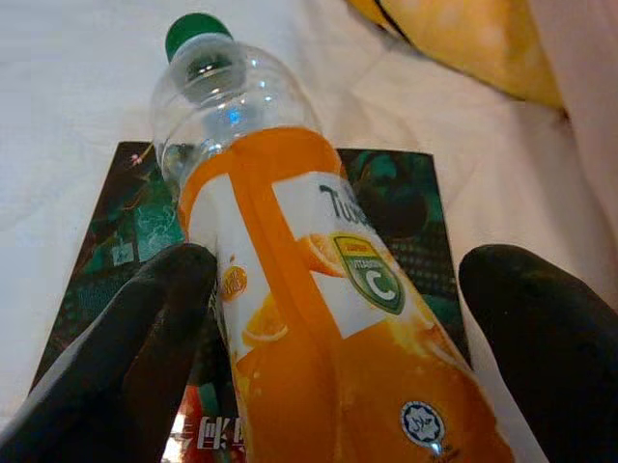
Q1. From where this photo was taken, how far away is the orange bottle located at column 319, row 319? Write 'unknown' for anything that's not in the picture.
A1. Around 8.2 cm

